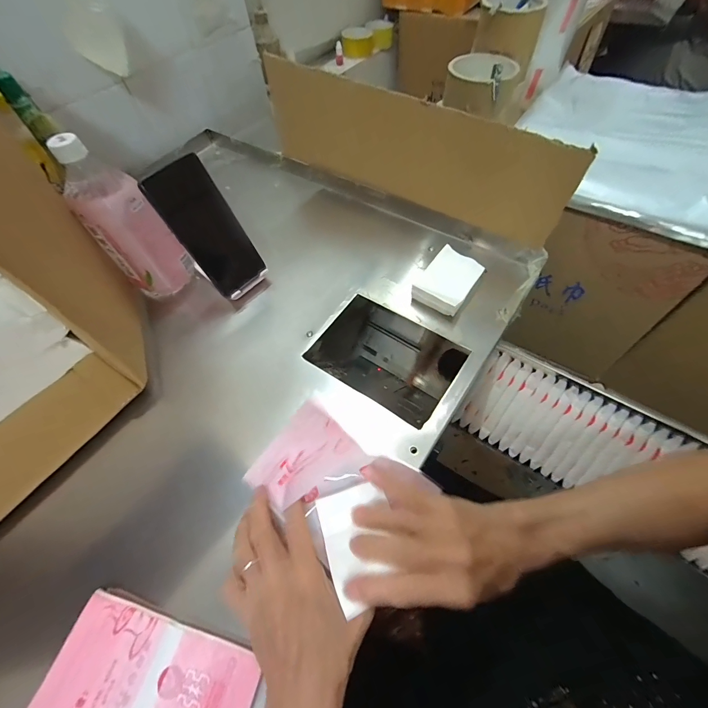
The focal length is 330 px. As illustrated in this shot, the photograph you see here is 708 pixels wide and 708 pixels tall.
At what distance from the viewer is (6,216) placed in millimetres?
247

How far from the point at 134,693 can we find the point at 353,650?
177mm

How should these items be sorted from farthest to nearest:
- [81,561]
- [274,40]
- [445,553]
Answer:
[274,40] → [81,561] → [445,553]

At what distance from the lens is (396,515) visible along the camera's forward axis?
28.9 cm

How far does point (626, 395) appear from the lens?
2.184 feet

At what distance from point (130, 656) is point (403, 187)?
0.593m

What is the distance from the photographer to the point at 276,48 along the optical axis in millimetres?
823

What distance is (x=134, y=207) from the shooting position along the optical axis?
0.391m

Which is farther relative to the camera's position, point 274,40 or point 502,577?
point 274,40

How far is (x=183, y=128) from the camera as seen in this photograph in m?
0.653

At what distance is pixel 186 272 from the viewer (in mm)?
493

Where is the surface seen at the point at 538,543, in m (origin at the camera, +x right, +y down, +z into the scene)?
(0.151, 0.156, 0.271)

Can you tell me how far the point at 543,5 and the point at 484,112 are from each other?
0.555 ft

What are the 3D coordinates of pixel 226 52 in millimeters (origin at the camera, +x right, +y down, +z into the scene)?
(-252, -597, 653)

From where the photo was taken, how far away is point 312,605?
244mm

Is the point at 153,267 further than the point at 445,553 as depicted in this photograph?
Yes

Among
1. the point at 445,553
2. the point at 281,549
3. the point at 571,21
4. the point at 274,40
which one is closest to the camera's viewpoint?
the point at 445,553

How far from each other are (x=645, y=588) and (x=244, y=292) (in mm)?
1106

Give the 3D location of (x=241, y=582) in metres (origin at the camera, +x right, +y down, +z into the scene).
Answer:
(-0.093, 0.191, 0.275)

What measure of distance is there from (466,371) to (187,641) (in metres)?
0.367

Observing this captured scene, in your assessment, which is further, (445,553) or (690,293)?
(690,293)

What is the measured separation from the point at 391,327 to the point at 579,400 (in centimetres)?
29.5

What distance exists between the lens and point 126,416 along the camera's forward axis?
0.405 metres
